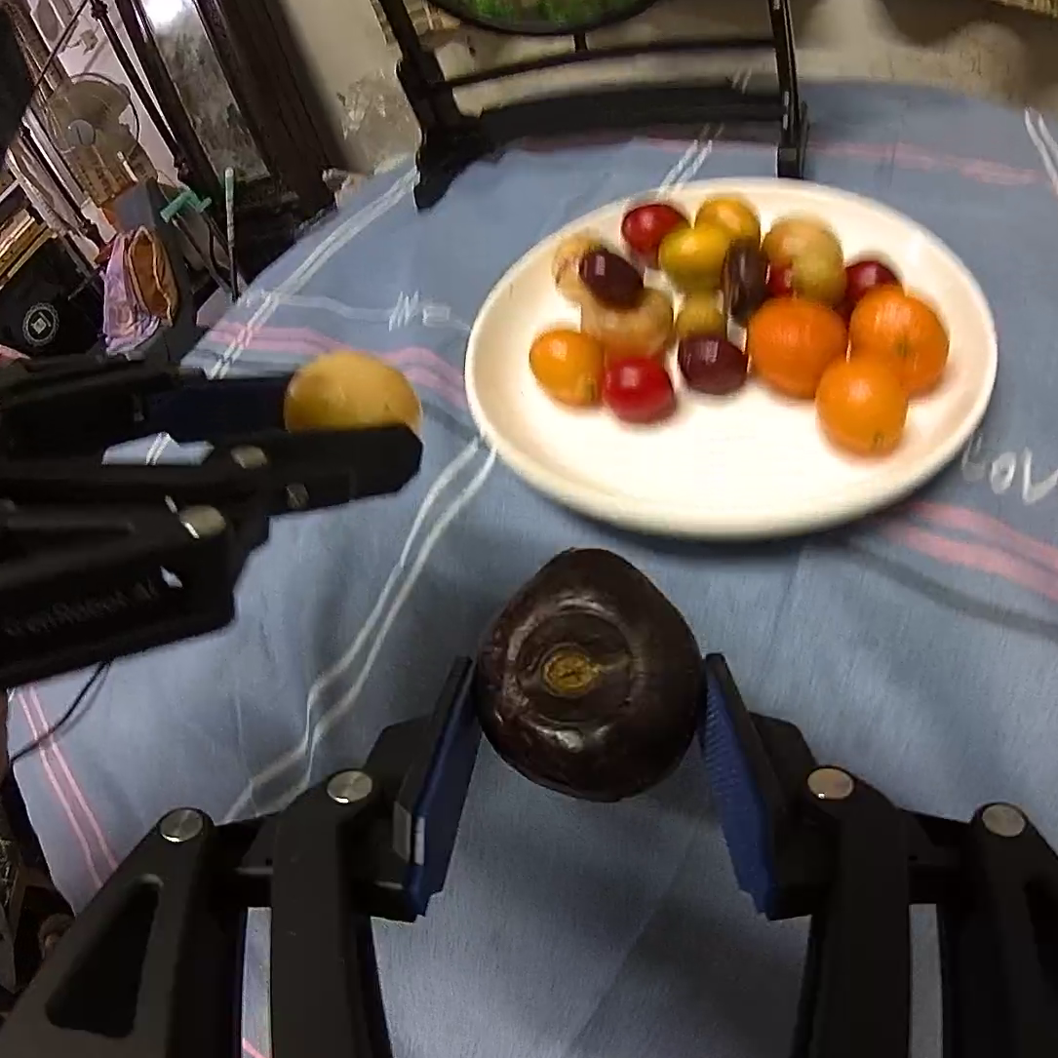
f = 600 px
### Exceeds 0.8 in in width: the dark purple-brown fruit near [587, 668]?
yes

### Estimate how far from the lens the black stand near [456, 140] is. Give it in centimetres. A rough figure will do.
roughly 51 cm

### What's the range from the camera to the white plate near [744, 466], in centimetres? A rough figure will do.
roughly 24 cm

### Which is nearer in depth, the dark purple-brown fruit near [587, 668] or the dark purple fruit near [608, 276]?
the dark purple-brown fruit

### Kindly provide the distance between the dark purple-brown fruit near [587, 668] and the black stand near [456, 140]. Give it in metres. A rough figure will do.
roughly 0.59 m

